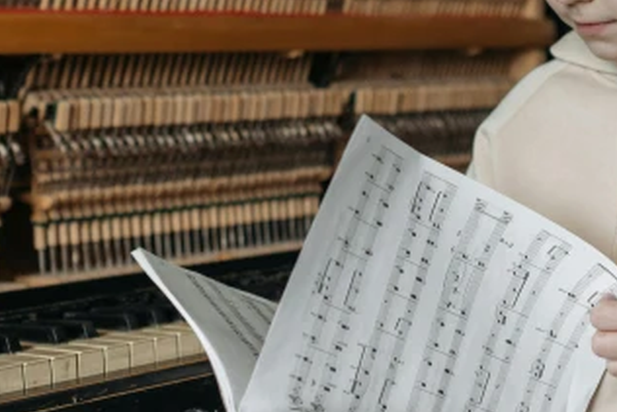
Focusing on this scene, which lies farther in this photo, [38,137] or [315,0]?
[315,0]

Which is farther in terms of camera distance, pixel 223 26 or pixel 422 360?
pixel 223 26

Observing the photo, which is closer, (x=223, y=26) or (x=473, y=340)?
(x=473, y=340)

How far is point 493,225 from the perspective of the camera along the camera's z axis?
4.46 feet

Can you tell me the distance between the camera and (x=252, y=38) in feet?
7.49

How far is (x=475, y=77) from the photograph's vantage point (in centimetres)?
282

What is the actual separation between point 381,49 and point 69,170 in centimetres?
68

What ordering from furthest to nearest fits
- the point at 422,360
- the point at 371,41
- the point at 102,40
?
the point at 371,41
the point at 102,40
the point at 422,360

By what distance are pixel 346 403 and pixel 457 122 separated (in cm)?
153

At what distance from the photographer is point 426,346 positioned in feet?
4.36

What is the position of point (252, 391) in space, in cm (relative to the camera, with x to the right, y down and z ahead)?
(-5, 16, 118)

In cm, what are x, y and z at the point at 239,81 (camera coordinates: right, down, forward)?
(-12, -22, 240)

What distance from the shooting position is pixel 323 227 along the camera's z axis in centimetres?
124

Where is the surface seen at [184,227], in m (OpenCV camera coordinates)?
(-0.21, 0.04, 2.33)

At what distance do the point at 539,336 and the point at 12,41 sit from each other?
0.97 meters

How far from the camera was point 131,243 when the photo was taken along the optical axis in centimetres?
228

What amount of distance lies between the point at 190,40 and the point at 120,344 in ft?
1.86

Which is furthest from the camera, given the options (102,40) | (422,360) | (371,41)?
(371,41)

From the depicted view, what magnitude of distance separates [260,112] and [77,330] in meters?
0.60

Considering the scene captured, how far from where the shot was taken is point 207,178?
2.34 meters

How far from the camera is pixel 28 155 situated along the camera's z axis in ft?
6.97

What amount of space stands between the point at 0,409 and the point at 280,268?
81 centimetres

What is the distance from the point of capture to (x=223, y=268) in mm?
2344
